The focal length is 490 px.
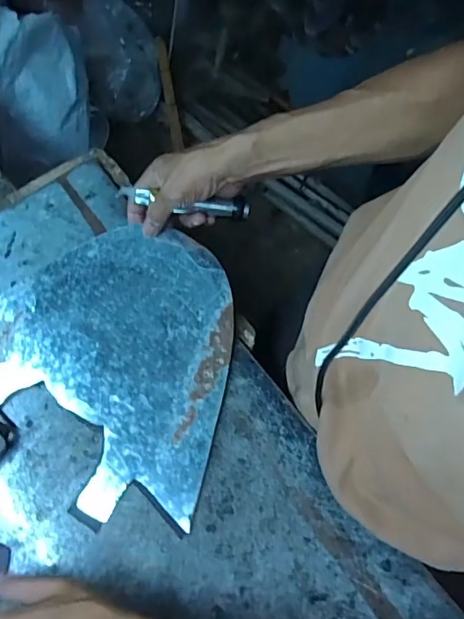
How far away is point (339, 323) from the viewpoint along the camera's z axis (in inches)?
15.48

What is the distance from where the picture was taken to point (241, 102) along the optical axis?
1.790 m

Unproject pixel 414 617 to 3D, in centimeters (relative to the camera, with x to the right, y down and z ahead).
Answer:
(15.6, 26.6, 43.2)

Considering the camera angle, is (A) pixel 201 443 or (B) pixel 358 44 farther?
(B) pixel 358 44

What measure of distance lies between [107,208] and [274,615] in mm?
448

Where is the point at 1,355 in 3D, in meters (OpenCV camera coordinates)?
(-0.236, 0.046, 0.485)

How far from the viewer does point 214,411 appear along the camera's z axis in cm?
48.4

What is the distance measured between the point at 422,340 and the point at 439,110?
0.722ft

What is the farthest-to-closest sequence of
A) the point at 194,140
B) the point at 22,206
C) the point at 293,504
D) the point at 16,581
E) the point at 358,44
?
1. the point at 194,140
2. the point at 358,44
3. the point at 22,206
4. the point at 293,504
5. the point at 16,581

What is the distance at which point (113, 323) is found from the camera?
1.639 feet

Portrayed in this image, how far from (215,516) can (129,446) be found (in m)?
0.103

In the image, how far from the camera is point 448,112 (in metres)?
0.420

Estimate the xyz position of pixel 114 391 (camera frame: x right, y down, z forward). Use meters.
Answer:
(-0.117, 0.081, 0.480)

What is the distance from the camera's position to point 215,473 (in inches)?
18.62

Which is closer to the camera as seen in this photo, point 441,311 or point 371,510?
point 441,311

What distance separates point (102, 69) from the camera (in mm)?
1534

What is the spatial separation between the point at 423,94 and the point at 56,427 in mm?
445

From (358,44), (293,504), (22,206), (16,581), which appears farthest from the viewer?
(358,44)

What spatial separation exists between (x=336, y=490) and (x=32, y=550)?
0.896 ft

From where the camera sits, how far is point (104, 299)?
0.508 m

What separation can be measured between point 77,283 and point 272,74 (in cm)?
147.1

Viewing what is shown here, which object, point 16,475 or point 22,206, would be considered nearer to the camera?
point 16,475

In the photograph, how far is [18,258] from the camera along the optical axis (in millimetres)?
536
